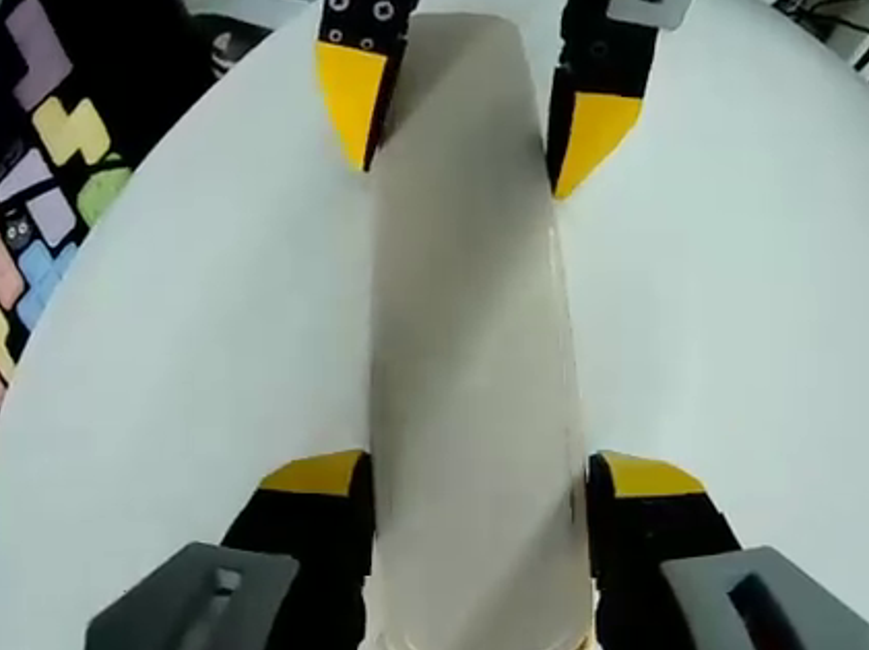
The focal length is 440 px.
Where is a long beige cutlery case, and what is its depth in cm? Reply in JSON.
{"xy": [469, 345], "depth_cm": 12.2}
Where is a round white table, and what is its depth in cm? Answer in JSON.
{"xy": [799, 325], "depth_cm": 16.4}
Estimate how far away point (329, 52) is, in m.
0.110
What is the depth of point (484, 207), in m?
0.143
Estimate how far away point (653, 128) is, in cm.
19.7
